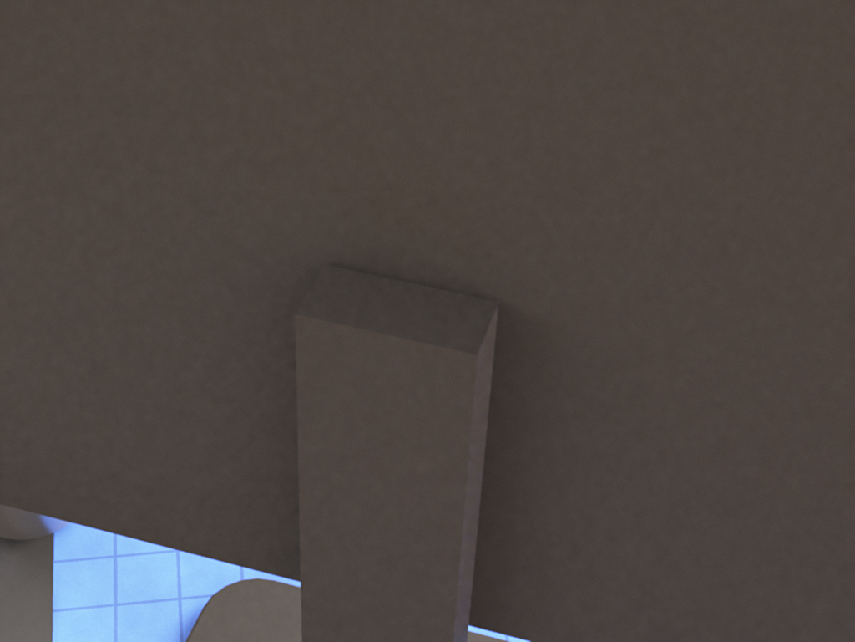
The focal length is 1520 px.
> How distant is the spot at column 522, row 139 from the spot at column 195, row 232 (centimetres)? Answer in a sentence.
A straight line from the spot at column 195, row 232 to the spot at column 522, row 139 would be 11.5 centimeters long.
> Checking: how far is the spot at column 522, row 139 from my camera right now (centimetres)? Answer in a sentence.
The spot at column 522, row 139 has a depth from the camera of 41.4 centimeters.
> If you measured from the camera, would the spot at column 278, row 510 or the spot at column 195, row 232 be closer? Answer in a sentence.
In this photo, of the spot at column 278, row 510 and the spot at column 195, row 232, the one closer to the camera is the spot at column 195, row 232.
